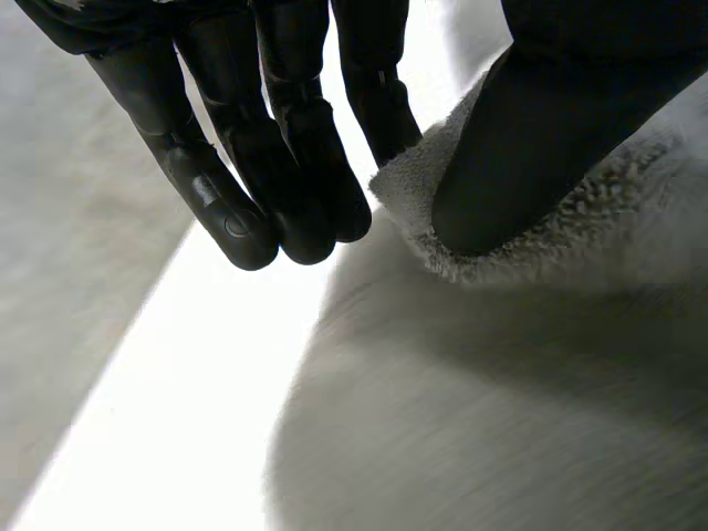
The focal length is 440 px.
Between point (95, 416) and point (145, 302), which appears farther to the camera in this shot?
point (145, 302)

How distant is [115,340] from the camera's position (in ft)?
1.922

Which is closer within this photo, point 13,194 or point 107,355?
point 13,194

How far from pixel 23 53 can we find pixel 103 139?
0.117 m

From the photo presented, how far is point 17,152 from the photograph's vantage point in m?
0.508

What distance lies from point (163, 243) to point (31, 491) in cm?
35.1

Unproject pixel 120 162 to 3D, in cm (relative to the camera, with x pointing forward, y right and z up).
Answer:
(56.9, -31.0, 14.2)

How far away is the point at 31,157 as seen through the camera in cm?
51.6

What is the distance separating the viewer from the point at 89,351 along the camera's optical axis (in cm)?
57.0

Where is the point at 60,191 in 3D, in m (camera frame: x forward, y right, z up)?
(0.536, -0.367, 0.096)

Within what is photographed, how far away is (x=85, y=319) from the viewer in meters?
0.564

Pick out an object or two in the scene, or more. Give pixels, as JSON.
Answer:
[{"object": "towel", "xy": [531, 366]}]

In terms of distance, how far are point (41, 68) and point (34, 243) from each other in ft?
0.690

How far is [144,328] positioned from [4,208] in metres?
0.210

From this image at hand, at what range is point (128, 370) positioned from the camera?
505 millimetres

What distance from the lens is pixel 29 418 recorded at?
53.9 cm

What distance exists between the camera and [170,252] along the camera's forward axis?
615 mm
